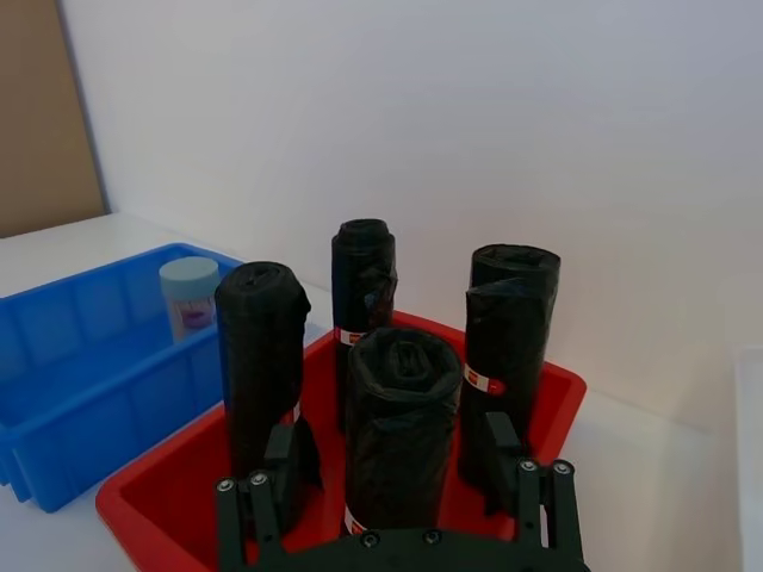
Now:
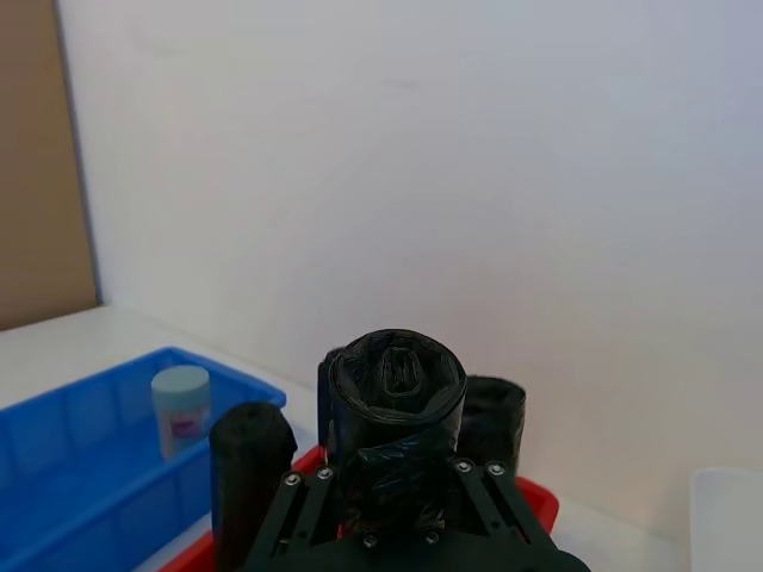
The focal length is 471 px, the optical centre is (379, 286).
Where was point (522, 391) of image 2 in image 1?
[557, 257]
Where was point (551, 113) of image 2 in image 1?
out of view
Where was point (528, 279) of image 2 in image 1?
[561, 156]
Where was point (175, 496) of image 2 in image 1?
[188, 379]
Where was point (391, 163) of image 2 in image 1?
[410, 30]
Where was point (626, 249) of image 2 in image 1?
[677, 113]
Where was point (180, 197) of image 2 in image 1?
[180, 87]
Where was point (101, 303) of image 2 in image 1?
[109, 211]
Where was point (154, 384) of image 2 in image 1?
[162, 272]
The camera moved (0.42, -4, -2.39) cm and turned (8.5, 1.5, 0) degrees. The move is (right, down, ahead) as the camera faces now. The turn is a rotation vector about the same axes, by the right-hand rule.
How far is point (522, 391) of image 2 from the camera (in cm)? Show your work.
In image 1: (557, 257)
Lens distortion: small
Corrected for the turn = (557, 257) rotated by (-8.5, -1.5, 0) degrees = (543, 327)
Disparity in y = 327 − 391 = -64 px
Pixels from centre = 327 − 286 = 41 px
Depth = (focal length × move down − pixels from centre × move ahead) ÷ disparity = (471 × (-4) − 41 × (-2.39)) ÷ (-64) = (-1884 − (-97.99)) ÷ (-64) = -1786.01 ÷ (-64) = 27.9 cm
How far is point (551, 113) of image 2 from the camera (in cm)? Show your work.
In image 1: out of view, so can't triangulate
Depth ≈ 35.9 cm
